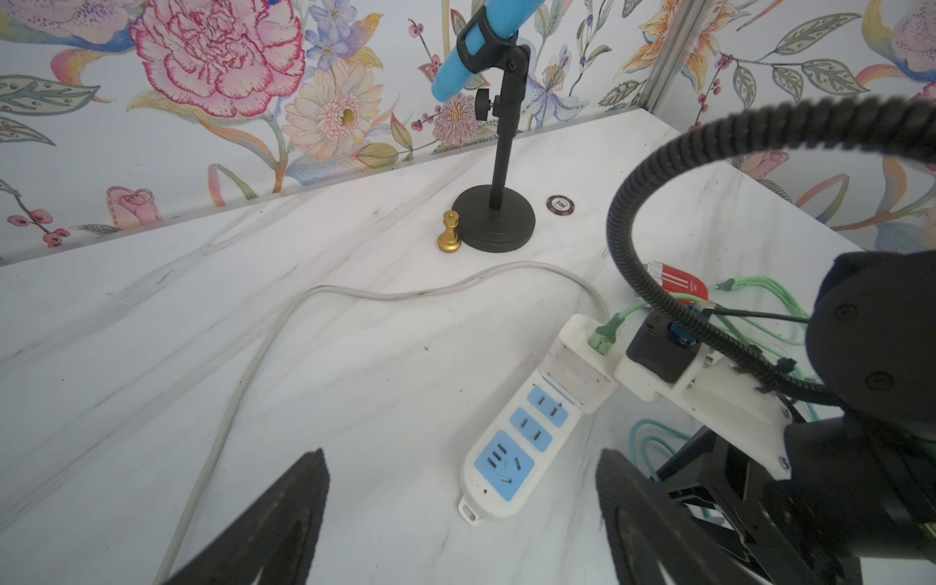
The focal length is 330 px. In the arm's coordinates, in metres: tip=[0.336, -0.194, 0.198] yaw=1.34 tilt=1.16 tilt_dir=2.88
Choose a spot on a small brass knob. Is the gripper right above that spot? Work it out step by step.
Small brass knob: pixel (450, 242)
Where the gripper would land: (445, 534)
Error right in the picture: about -0.005 m
Error up in the picture: about 0.267 m
Picture right, in the arm's axes = (cos(yaw), sin(yaw)) = (cos(1.34), sin(1.34)) = (0.229, 0.973)
Picture up, in the arm's axes = (-sin(yaw), cos(yaw)) = (-0.973, 0.229)
Move = error right * picture right + error up * picture up = -0.005 * (0.229, 0.973) + 0.267 * (-0.973, 0.229) = (-0.261, 0.056) m
Goal = tip + move = (0.336, -0.194) + (-0.261, 0.056) = (0.075, -0.138) m
Distance to move = sqrt((-0.261)^2 + 0.056^2) = 0.267 m
Lined up (within 0.02 m)? 0.267 >= 0.02, so no
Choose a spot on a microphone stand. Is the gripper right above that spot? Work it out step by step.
Microphone stand: pixel (495, 212)
Where the gripper would land: (445, 534)
Error right in the picture: about 0.051 m
Error up in the picture: about 0.315 m
Picture right, in the arm's axes = (cos(yaw), sin(yaw)) = (cos(1.34), sin(1.34)) = (0.229, 0.973)
Picture up, in the arm's axes = (-sin(yaw), cos(yaw)) = (-0.973, 0.229)
Move = error right * picture right + error up * picture up = 0.051 * (0.229, 0.973) + 0.315 * (-0.973, 0.229) = (-0.295, 0.122) m
Goal = tip + move = (0.336, -0.194) + (-0.295, 0.122) = (0.041, -0.072) m
Distance to move = sqrt((-0.295)^2 + 0.122^2) = 0.319 m
Lined up (within 0.02 m)? 0.319 >= 0.02, so no
